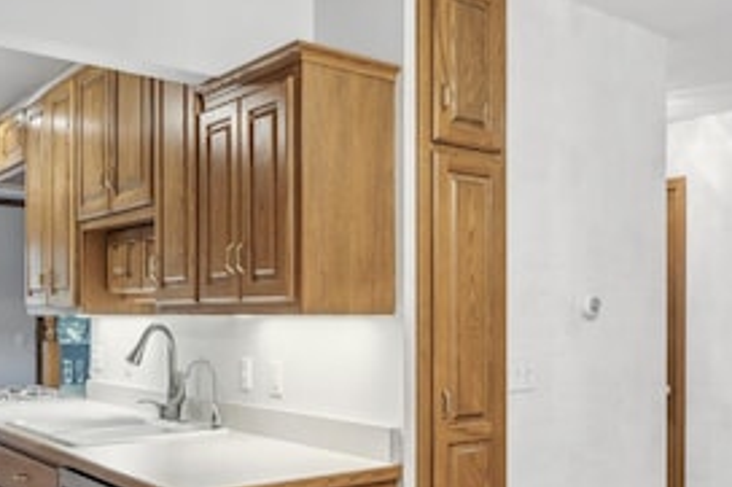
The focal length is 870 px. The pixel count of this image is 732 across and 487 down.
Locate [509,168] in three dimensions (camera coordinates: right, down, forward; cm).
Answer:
(48, -24, 286)

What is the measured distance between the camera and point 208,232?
3.00 m

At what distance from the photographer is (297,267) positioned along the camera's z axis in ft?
8.19

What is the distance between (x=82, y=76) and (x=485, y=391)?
8.35 feet

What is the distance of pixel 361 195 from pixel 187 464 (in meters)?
0.95

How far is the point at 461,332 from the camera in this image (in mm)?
2677

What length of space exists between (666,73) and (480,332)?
170 cm

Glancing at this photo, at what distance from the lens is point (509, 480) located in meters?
2.75

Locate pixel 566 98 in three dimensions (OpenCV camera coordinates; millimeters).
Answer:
(715, -506, 3065)

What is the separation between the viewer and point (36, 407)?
4.35 m

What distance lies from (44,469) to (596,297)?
1.99m

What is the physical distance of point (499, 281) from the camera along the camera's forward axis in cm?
279

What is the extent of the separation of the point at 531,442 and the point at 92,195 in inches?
89.7

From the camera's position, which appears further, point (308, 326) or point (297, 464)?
point (308, 326)

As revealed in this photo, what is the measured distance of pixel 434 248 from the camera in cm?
263

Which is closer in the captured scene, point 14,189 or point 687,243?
point 687,243

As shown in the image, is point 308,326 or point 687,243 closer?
point 308,326

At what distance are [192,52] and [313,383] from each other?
1.14m

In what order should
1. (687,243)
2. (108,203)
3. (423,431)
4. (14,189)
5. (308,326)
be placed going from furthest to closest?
(14,189), (687,243), (108,203), (308,326), (423,431)

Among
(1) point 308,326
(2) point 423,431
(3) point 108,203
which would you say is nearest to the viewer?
(2) point 423,431

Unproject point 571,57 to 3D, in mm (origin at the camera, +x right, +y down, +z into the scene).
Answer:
(739, -651, 3095)

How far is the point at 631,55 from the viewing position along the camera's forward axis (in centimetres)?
330

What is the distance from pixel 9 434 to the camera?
3278 mm
